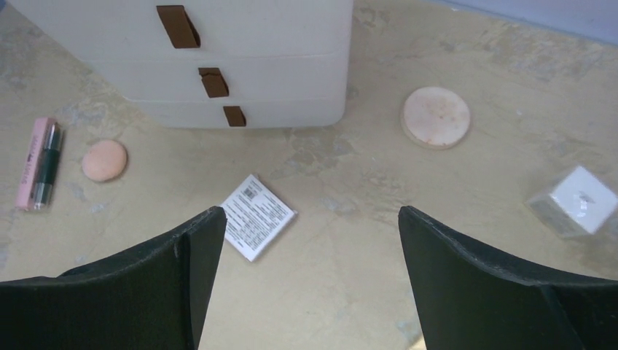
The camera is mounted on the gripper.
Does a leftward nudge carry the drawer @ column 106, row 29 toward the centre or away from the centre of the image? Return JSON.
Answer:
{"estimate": "away from the centre"}
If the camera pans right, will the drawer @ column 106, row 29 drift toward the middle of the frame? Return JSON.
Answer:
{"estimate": "no"}
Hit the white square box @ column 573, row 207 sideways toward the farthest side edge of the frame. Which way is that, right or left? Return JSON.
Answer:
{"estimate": "left"}
